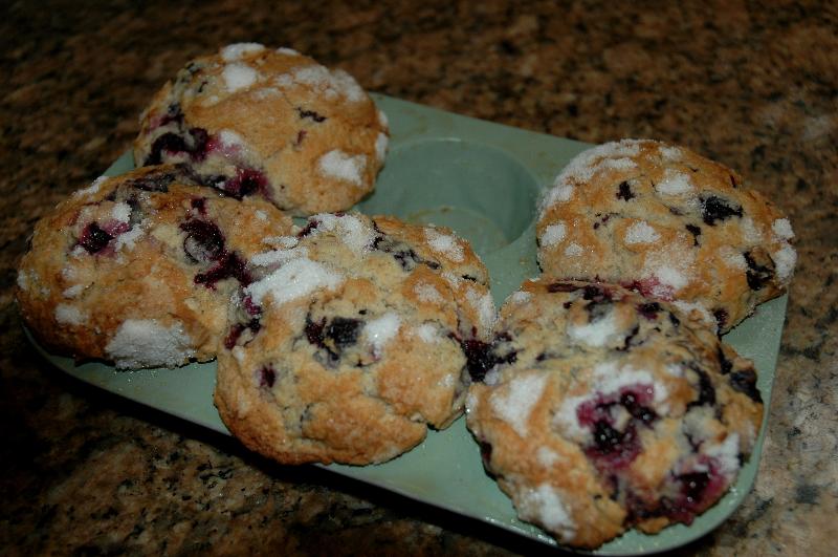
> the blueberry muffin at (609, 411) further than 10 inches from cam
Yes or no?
yes
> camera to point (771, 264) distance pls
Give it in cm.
40.8 centimeters
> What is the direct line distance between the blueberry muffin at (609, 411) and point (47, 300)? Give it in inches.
8.4 inches
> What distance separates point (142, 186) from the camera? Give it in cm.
43.2 centimeters
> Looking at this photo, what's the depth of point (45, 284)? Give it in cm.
41.2 centimeters
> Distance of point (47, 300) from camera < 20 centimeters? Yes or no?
no
